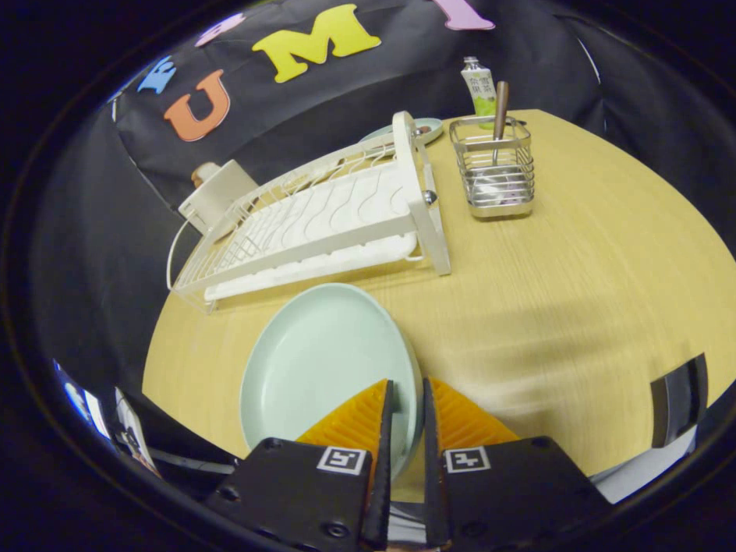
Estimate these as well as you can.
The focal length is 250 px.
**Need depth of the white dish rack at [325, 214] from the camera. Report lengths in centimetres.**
That's 34.6 cm.

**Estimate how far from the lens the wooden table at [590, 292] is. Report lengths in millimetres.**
The depth is 128 mm.

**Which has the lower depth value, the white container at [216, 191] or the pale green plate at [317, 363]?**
Going with the pale green plate.

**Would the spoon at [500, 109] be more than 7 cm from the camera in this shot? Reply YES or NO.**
YES

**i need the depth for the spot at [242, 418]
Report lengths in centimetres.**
I'd estimate 16.4 cm.

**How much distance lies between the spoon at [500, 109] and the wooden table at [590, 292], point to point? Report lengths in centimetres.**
19.8 cm or so.

